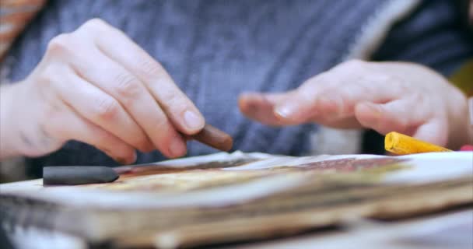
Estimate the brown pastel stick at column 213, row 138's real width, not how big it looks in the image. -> It measures about 0.5 inches.
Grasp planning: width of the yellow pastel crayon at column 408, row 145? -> That'd be about 0.5 inches.
